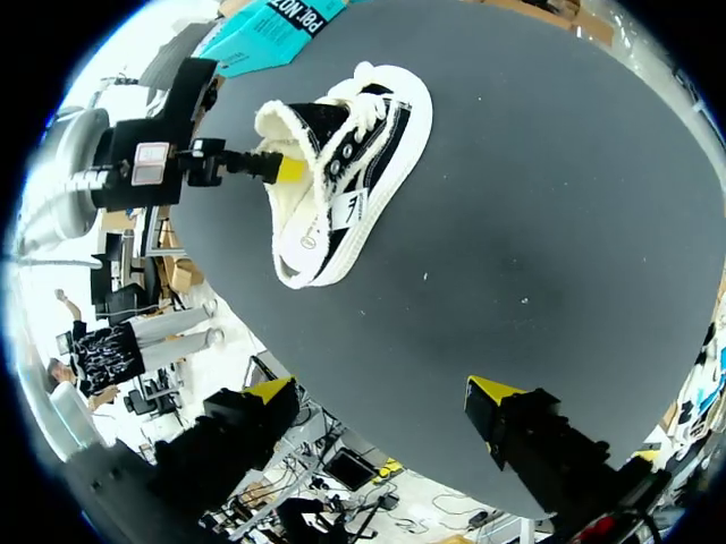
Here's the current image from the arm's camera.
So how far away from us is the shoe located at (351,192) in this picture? Close to 18.2 cm.
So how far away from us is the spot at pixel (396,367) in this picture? Close to 24.2 cm.
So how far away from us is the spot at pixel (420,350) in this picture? Close to 23.1 cm.
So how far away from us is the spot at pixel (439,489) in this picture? Close to 102.9 cm.
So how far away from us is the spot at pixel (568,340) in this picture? Close to 17.1 cm.
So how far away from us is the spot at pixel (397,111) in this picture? Close to 16.9 cm.
